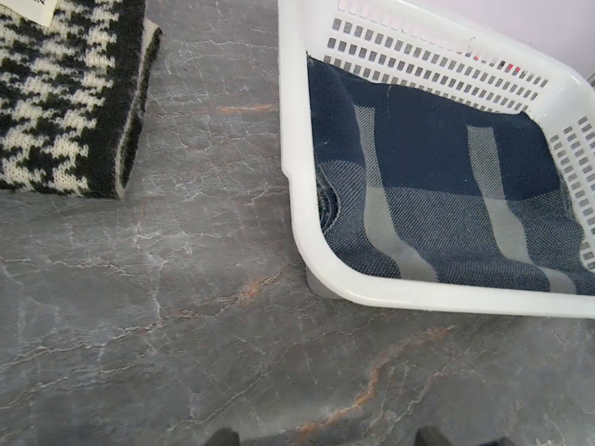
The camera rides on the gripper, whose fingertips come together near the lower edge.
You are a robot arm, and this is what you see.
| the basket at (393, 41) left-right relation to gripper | right |
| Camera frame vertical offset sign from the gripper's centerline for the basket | up |
